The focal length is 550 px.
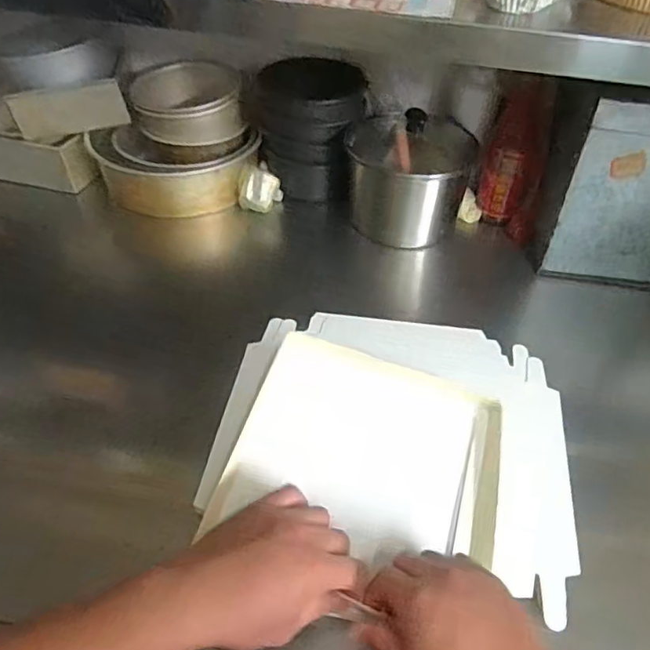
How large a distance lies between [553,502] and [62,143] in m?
0.845

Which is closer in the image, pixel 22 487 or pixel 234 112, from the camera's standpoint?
pixel 234 112

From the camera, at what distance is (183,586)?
0.363 metres

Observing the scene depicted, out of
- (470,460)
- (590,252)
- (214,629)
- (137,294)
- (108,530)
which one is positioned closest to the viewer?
(214,629)

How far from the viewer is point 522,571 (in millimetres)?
451

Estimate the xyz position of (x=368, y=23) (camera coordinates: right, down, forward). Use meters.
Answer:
(0.064, -0.425, 0.792)

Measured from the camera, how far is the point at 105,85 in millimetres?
844

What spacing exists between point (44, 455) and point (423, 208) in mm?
1323

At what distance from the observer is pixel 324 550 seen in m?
0.397

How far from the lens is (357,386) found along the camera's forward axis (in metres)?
0.567

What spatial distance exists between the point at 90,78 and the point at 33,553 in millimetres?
1360

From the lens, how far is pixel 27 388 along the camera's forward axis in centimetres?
144.5

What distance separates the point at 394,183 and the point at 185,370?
0.891 metres

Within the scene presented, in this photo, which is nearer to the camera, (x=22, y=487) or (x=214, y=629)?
(x=214, y=629)

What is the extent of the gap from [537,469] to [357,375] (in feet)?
0.663

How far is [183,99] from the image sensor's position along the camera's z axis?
904 mm

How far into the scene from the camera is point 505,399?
58.2 centimetres

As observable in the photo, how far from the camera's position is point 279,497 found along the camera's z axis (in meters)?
0.443

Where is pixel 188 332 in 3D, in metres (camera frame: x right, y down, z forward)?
(-0.346, 0.021, 1.446)

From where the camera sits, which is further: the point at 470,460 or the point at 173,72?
the point at 173,72

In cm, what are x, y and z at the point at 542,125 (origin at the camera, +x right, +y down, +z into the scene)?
(31.2, -28.3, 77.5)

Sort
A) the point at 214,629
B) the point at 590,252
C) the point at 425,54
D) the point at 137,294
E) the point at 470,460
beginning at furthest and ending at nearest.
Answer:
the point at 137,294 → the point at 425,54 → the point at 590,252 → the point at 470,460 → the point at 214,629

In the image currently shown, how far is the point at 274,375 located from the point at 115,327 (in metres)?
1.050
